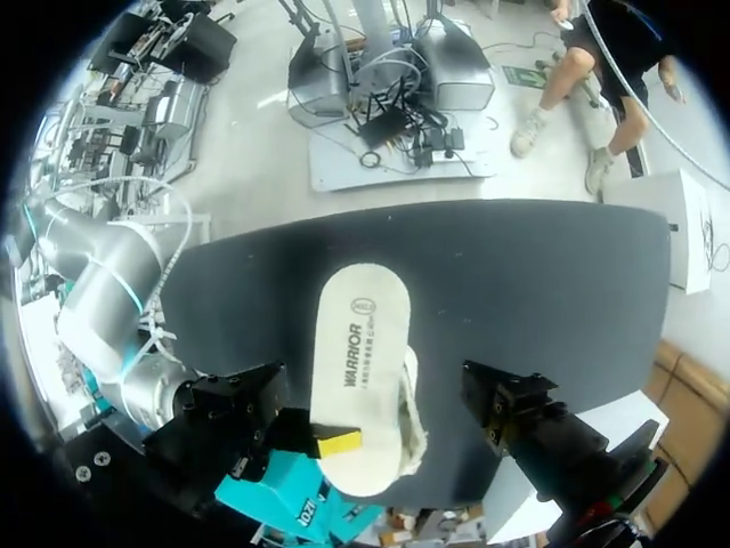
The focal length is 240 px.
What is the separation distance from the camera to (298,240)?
32.9 cm

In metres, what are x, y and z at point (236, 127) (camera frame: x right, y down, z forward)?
(-0.825, -0.939, 1.072)

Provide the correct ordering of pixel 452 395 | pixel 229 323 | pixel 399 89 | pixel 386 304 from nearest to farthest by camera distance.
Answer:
pixel 386 304
pixel 452 395
pixel 229 323
pixel 399 89

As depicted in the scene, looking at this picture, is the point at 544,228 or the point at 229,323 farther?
the point at 229,323

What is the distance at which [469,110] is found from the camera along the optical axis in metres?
0.761

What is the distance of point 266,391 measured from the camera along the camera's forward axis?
7.9 cm

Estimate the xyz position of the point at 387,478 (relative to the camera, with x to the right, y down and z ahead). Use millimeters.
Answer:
(15, 201, 185)

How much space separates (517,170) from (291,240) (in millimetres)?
982

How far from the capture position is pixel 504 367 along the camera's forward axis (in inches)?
11.82

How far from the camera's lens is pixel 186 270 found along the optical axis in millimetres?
395

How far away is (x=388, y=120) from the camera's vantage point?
0.811 metres

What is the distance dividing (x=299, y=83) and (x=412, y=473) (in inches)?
46.31

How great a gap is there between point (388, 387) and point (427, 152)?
879 mm

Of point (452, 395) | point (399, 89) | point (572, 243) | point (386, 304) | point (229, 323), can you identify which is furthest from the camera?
point (399, 89)

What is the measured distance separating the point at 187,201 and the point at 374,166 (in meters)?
1.333

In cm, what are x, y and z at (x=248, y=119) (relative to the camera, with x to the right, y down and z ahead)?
(-73.6, -96.2, 104.9)

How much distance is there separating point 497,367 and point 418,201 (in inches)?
31.06

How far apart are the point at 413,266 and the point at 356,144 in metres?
0.816

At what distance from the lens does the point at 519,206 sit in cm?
26.0

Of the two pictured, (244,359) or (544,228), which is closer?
(544,228)

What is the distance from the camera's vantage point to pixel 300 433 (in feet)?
0.552

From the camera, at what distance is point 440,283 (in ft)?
0.983

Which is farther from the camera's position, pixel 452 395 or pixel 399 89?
pixel 399 89
